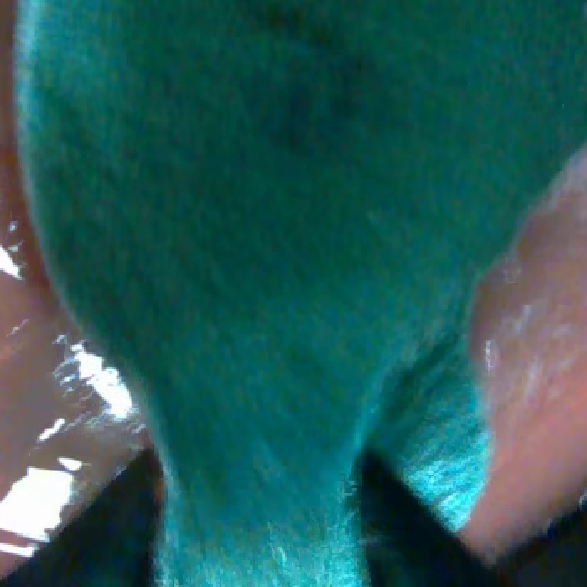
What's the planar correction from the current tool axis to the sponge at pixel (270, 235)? Shift 0.1in to the right and 1.7in up.
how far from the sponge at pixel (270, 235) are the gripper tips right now 1.7in from the fingertips.
